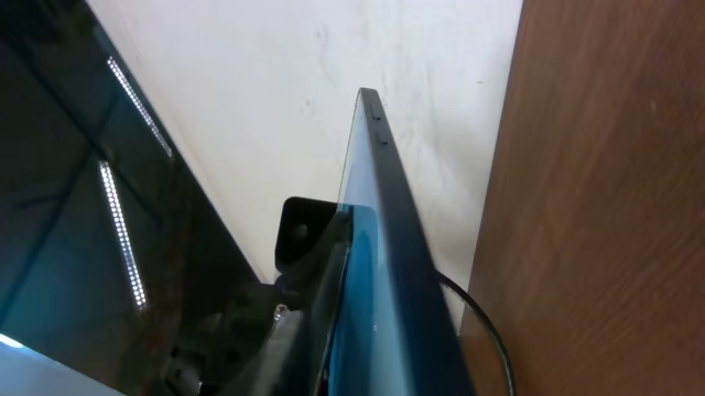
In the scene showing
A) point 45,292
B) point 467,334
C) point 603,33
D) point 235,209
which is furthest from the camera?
point 45,292

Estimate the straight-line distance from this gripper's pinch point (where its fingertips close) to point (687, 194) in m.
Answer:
0.269

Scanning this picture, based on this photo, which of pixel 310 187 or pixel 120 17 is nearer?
pixel 120 17

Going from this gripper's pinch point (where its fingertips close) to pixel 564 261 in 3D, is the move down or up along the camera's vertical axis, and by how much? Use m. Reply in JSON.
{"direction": "down", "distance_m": 0.036}

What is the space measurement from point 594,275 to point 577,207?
6.9 cm

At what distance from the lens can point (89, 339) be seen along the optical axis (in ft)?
5.460

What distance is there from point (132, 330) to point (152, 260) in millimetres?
387

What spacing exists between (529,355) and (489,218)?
217 mm

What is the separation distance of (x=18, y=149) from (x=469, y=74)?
1964 millimetres

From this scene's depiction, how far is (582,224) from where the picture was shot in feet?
1.143

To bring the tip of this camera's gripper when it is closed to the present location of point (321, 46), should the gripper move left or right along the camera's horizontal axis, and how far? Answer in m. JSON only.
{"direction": "left", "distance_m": 0.027}

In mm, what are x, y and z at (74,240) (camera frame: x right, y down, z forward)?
(-1314, 208, 1692)

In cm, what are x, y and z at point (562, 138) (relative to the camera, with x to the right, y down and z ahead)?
(20.7, -5.7, 34.6)

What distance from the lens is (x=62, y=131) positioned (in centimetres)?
173.7

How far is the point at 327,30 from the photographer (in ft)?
1.097

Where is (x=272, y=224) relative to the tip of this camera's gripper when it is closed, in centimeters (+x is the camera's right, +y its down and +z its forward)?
(-10.7, 0.4, 40.7)

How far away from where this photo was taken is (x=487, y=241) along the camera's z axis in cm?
58.9

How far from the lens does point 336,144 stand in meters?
0.429

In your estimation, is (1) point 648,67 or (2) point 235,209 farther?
(2) point 235,209

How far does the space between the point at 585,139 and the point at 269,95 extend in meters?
0.301

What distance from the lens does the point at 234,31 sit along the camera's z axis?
12.50 inches

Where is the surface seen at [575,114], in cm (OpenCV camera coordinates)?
(20.4, -7.4, 32.0)

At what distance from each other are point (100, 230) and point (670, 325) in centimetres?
216.4

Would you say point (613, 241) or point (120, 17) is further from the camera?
point (613, 241)

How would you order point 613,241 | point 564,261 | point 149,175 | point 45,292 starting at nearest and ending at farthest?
point 613,241, point 564,261, point 45,292, point 149,175

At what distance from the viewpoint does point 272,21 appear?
0.318 meters

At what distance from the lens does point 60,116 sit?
1.739 m
